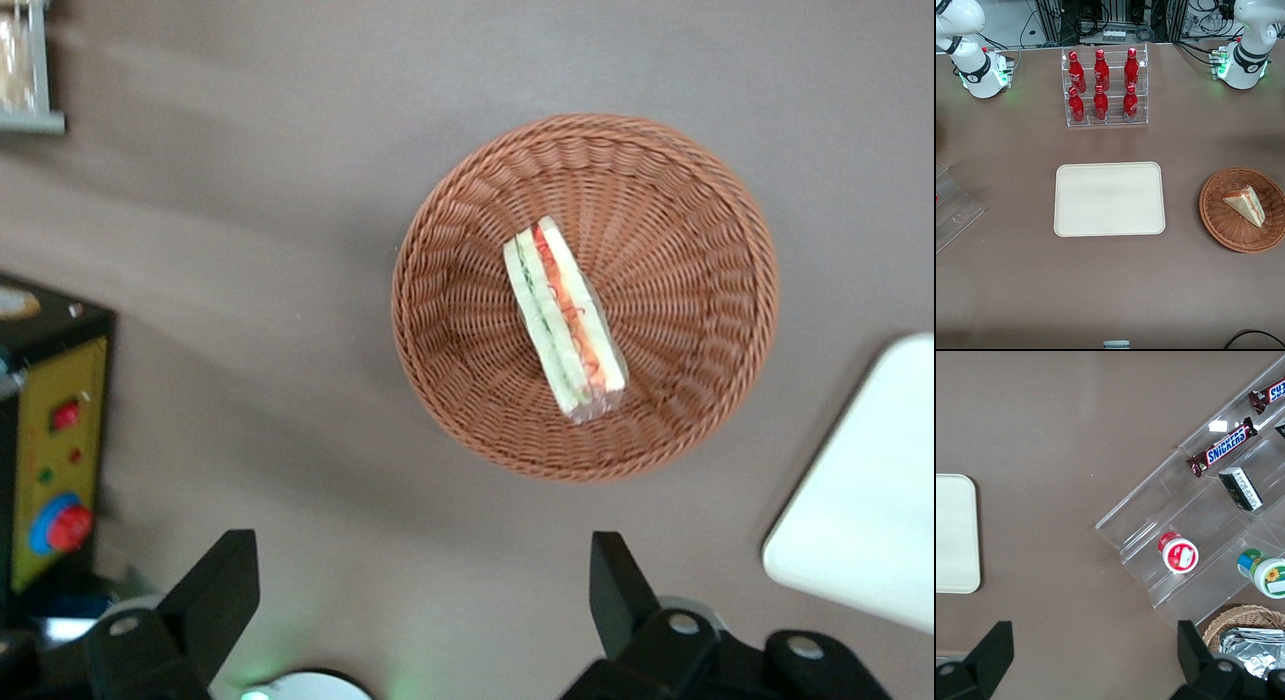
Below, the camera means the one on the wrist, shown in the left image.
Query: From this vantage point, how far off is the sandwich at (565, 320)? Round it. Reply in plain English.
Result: Along the camera's viewing axis, the sandwich at (565, 320) is 40cm out.
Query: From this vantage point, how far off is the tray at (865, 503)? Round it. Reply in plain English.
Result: Along the camera's viewing axis, the tray at (865, 503) is 53cm out.
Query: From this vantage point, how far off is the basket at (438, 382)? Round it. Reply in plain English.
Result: Along the camera's viewing axis, the basket at (438, 382) is 48cm out.
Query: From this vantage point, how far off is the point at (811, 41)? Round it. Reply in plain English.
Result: Along the camera's viewing axis, the point at (811, 41) is 41cm out.
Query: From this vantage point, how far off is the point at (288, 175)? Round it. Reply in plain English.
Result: Along the camera's viewing axis, the point at (288, 175) is 48cm out.
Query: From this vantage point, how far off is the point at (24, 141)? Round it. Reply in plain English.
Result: Along the camera's viewing axis, the point at (24, 141) is 49cm out.
